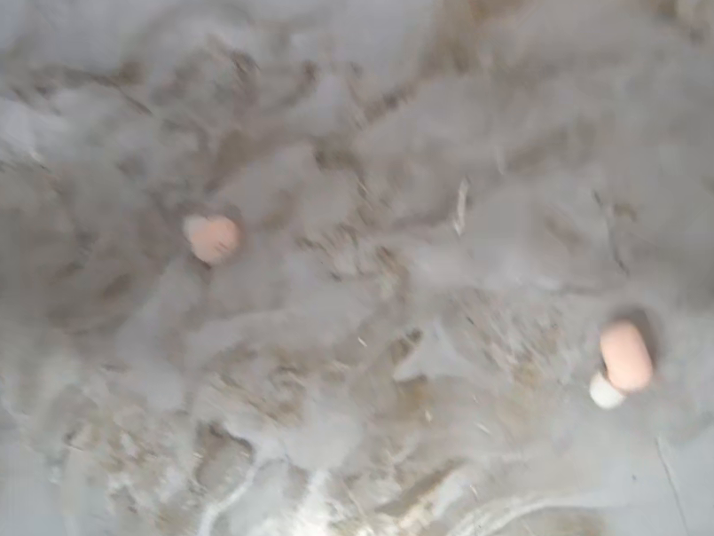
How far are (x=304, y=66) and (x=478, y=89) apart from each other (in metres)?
0.08

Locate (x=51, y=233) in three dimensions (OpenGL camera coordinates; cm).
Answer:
(-15.5, 1.4, -34.3)

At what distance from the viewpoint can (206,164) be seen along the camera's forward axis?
0.30 metres

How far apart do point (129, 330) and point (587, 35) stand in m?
0.24

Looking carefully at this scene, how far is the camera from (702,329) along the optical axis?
0.597 feet

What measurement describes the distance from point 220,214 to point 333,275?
0.07 m

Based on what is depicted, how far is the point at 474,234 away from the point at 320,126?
8.4 cm

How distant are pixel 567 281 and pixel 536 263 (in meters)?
0.01

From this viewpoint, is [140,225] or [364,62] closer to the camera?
[364,62]

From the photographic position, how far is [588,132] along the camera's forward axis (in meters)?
0.21

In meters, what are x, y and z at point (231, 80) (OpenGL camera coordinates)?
(-0.054, 0.078, -0.293)

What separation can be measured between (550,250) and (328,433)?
115mm

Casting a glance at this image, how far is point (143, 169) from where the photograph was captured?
0.32 metres

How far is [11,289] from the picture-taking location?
35.7 cm

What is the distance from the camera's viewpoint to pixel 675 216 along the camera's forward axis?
190 millimetres

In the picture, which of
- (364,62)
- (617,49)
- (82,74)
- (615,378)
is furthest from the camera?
(82,74)

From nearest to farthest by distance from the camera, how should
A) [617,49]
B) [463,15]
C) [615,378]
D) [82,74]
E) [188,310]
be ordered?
[615,378], [617,49], [463,15], [188,310], [82,74]

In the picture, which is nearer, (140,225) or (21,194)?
(140,225)

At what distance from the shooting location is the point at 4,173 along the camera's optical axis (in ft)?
1.20

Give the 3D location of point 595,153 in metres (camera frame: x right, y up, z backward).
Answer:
(0.086, 0.038, -0.206)

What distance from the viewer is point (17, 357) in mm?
349

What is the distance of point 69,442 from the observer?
0.32 metres

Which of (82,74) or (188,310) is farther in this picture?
(82,74)
